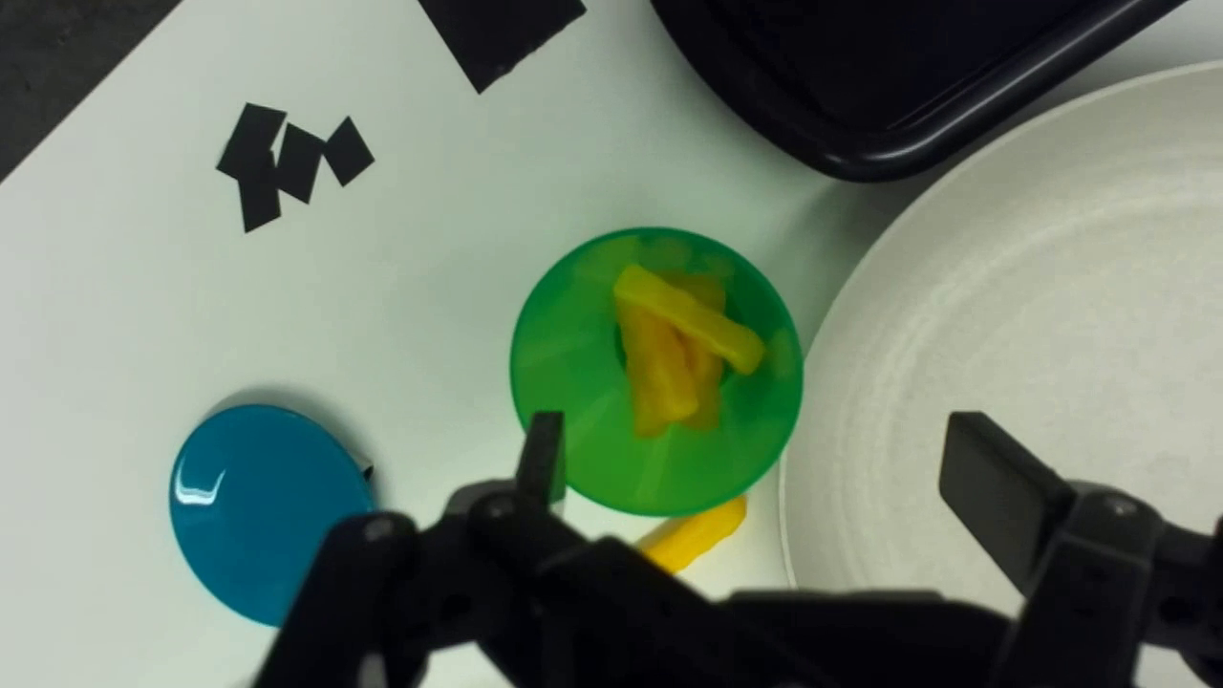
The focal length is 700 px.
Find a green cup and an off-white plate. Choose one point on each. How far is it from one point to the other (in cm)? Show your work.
Green cup: pixel (583, 381), depth: about 22.4 cm
Off-white plate: pixel (1050, 287), depth: about 22.9 cm
Gap across the image: about 15.5 cm
Depth gap = 22.9 - 22.4 = 0.5 cm
Distance = sqrt(gap across the image^2 + depth gap^2) = sqrt(15.5^2 + 0.5^2) = 15.5 cm
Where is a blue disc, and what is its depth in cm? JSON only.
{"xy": [268, 506], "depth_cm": 29.6}
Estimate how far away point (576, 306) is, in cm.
21.8
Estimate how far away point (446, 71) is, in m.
0.260
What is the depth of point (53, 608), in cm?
34.0
